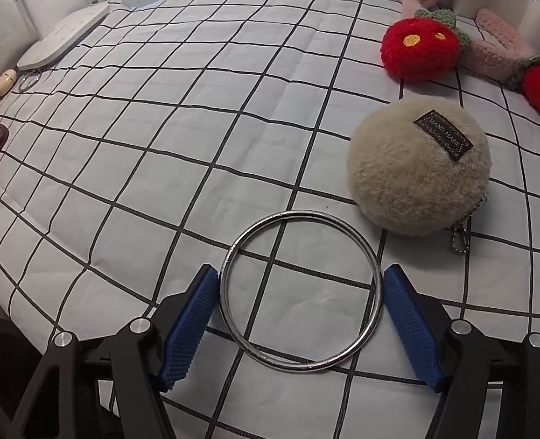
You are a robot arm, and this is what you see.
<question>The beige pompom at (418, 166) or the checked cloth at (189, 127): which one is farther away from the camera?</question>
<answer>the checked cloth</answer>
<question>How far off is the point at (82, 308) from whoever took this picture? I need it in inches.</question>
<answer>4.9 inches</answer>
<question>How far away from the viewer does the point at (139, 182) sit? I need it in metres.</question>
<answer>0.154 metres</answer>
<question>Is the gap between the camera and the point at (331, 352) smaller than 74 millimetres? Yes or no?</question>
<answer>no</answer>
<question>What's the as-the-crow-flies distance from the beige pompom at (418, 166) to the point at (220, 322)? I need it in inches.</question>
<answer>4.1 inches</answer>
